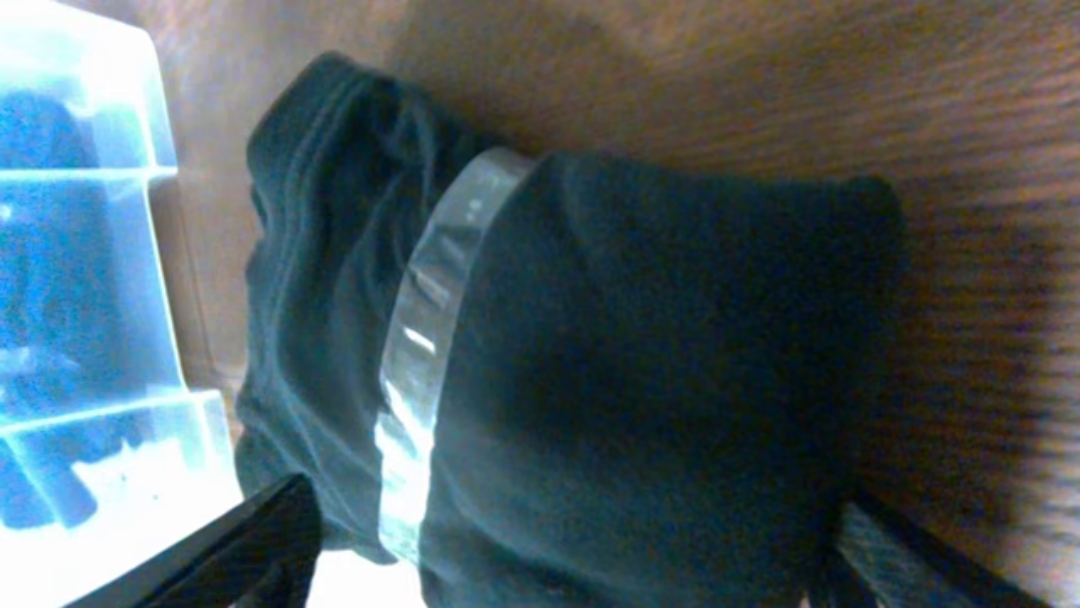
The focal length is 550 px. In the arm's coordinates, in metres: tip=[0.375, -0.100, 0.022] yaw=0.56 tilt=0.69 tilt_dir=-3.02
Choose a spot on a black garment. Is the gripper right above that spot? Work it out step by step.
Black garment: at (672, 323)
Where the gripper would land: (534, 503)
Gap right in the picture ≈ 0.023 m
Gap up in the picture ≈ 0.034 m
Picture right, in the arm's axes = (cos(yaw), sin(yaw)) = (cos(0.56), sin(0.56)) = (0.847, 0.531)
Picture up, in the arm's axes = (-sin(yaw), cos(yaw)) = (-0.531, 0.847)
Move = gap right × picture right + gap up × picture up = 0.023 × (0.847, 0.531) + 0.034 × (-0.531, 0.847) = (0.001, 0.041) m
New position = tip + move = (0.375, -0.100) + (0.001, 0.041) = (0.376, -0.059) m
Length of the move = √(0.001² + 0.041²) = 0.041 m
Lined up (within 0.02 m)? 0.041 ≥ 0.02, so no
